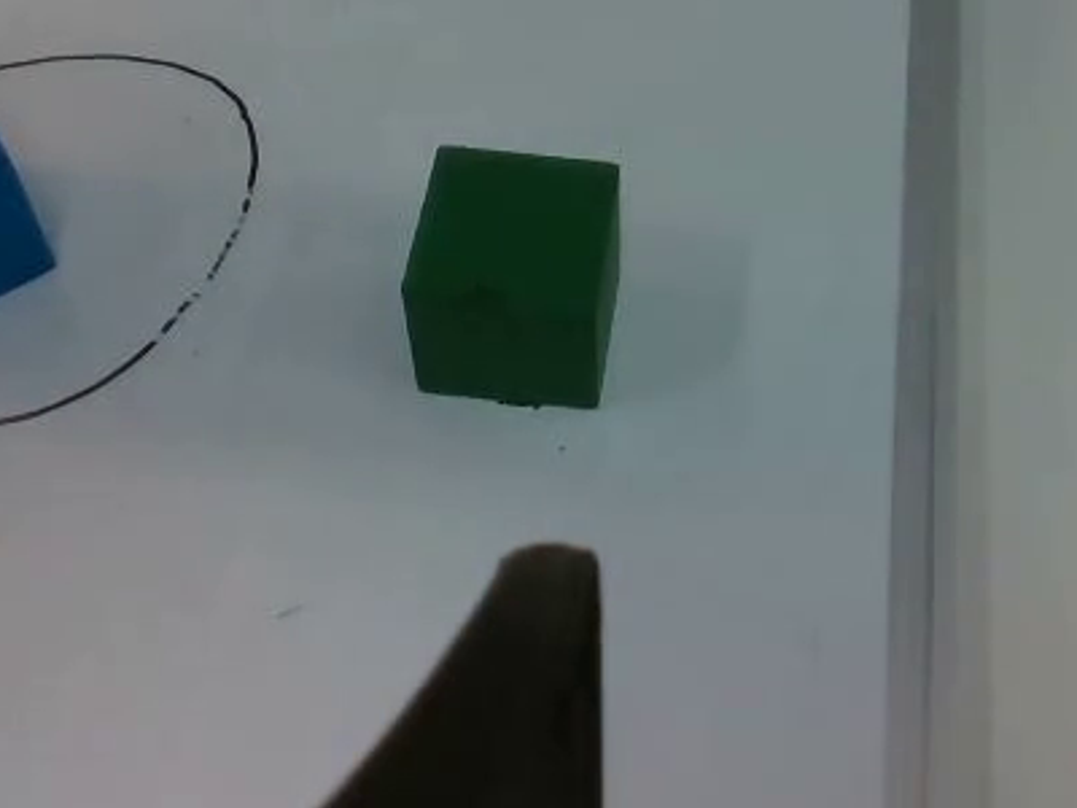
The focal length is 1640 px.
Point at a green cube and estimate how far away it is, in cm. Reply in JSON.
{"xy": [518, 249], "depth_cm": 41.8}
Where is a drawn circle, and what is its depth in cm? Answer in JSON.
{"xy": [57, 60], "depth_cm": 53.0}
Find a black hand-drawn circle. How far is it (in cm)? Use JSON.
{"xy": [133, 60], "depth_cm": 53.0}
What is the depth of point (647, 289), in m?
0.471
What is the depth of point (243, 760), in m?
0.380
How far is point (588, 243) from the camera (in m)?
0.419
